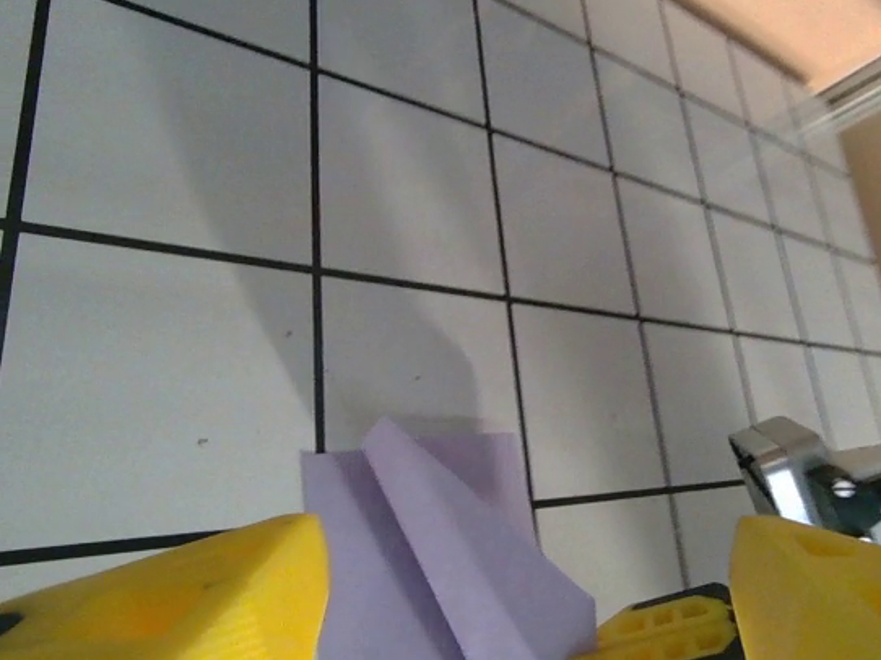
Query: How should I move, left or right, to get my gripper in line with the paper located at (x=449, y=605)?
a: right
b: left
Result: b
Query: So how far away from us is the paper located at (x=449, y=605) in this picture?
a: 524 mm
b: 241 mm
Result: b
